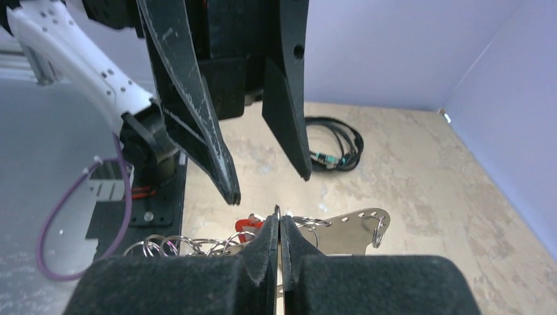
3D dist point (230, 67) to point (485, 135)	79.0 cm
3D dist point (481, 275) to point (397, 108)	47.9 cm
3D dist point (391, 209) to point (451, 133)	38.5 cm
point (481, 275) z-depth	50.3 cm
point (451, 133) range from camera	79.3 cm
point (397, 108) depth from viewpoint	82.2 cm
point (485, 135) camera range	74.0 cm
